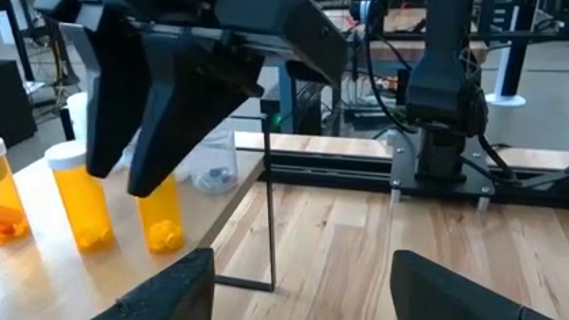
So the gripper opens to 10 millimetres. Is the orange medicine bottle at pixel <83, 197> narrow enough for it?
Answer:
Nope.
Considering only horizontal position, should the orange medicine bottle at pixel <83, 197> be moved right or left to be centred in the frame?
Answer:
Right.
